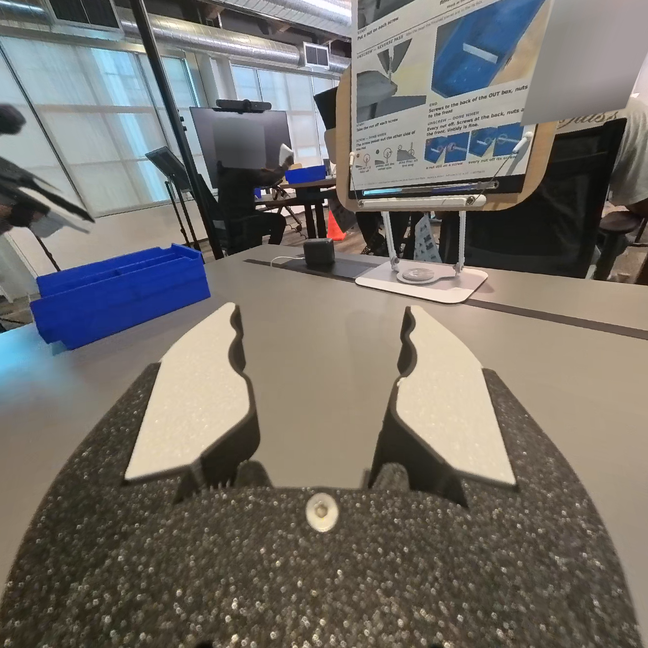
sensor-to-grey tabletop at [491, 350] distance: 0.34 meters
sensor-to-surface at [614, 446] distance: 0.22 meters
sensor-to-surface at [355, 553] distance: 0.04 meters
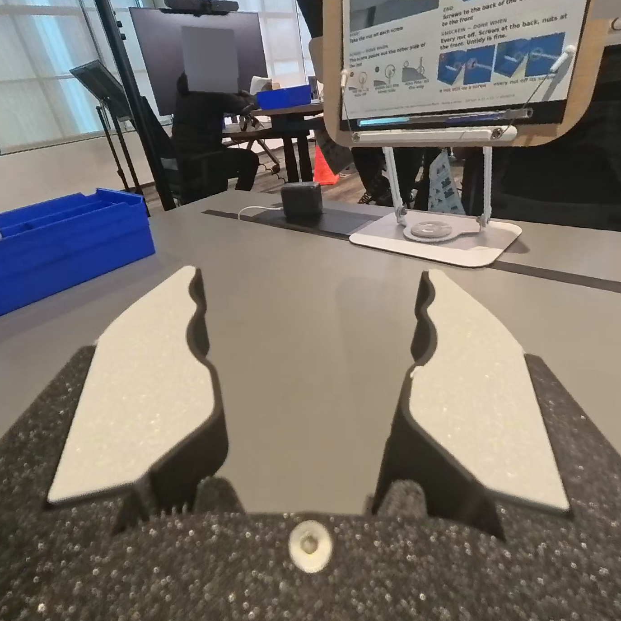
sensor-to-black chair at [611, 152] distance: 0.86 meters
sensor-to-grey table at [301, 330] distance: 0.40 meters
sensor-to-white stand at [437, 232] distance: 0.54 meters
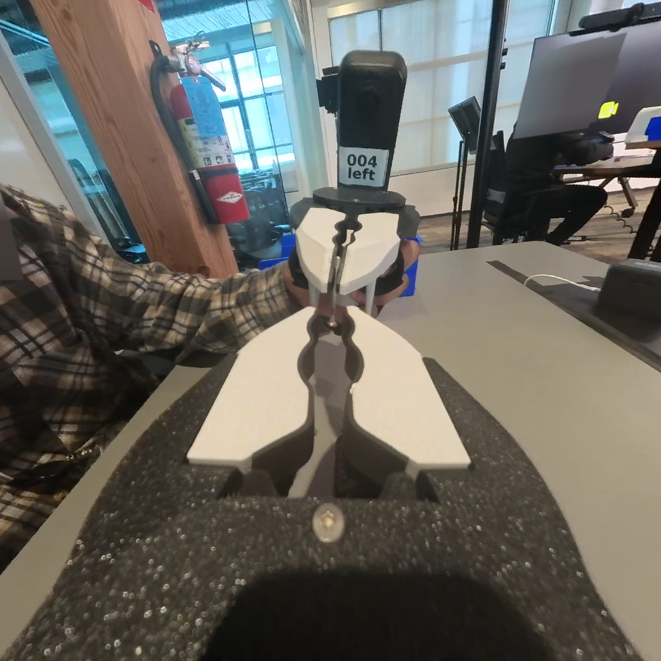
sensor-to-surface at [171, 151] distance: 0.66 meters
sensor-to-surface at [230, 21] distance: 3.25 meters
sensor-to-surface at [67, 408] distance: 0.33 meters
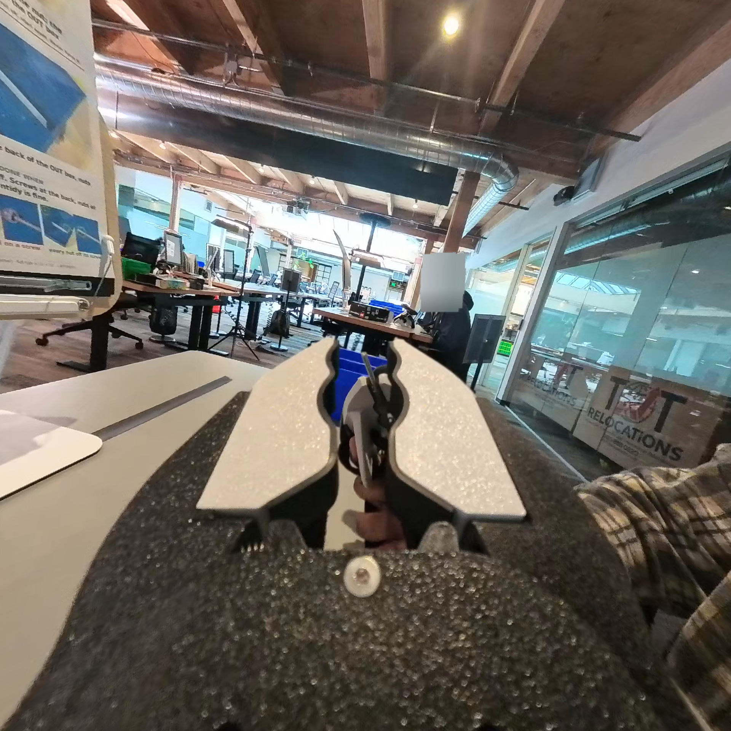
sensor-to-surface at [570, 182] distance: 3.60 meters
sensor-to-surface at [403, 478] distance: 0.07 meters
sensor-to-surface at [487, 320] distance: 1.81 meters
